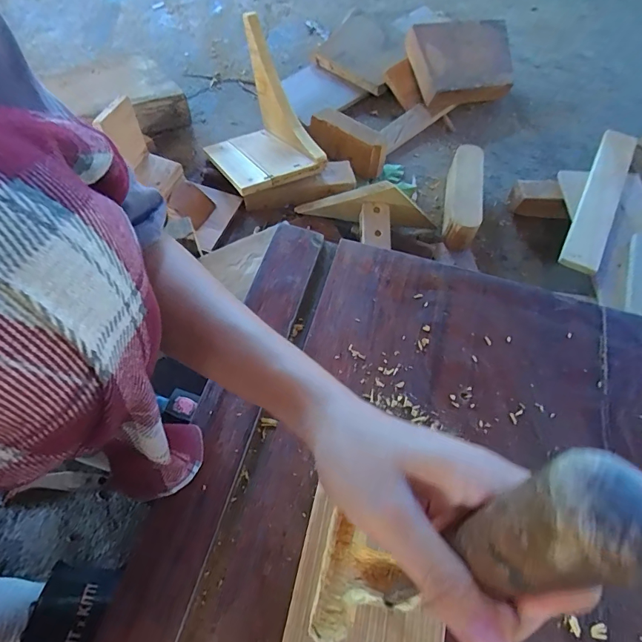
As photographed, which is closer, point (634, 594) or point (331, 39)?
point (634, 594)

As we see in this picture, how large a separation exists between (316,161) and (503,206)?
0.357 metres

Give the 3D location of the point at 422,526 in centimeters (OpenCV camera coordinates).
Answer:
(3.9, 7.9, 15.9)

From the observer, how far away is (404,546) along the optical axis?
15.7cm

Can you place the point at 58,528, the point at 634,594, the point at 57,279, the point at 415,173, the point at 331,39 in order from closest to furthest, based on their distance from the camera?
the point at 57,279
the point at 634,594
the point at 58,528
the point at 415,173
the point at 331,39

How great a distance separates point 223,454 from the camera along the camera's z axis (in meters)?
0.349

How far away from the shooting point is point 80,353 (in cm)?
12.0

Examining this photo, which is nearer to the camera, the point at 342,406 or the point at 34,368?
the point at 34,368

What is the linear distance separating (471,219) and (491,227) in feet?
0.385

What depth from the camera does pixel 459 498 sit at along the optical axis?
0.541 feet

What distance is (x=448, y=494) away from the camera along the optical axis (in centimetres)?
16.6

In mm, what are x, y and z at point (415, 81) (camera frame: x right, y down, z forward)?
(192, -486, 837)

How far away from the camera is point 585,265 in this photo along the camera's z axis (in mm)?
605

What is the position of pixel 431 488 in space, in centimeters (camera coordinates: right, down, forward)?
(4.5, 6.8, 16.8)

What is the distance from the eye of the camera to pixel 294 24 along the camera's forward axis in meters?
1.036

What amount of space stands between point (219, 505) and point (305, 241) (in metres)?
0.277

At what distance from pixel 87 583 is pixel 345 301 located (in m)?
0.368

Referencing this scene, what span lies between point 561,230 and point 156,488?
0.721m

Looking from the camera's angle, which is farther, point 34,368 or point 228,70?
point 228,70

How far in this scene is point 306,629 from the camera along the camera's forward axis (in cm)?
27.8

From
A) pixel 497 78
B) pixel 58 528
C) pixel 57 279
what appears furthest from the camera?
pixel 497 78

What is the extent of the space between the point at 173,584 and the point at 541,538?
0.969ft

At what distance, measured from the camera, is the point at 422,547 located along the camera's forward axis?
0.507ft
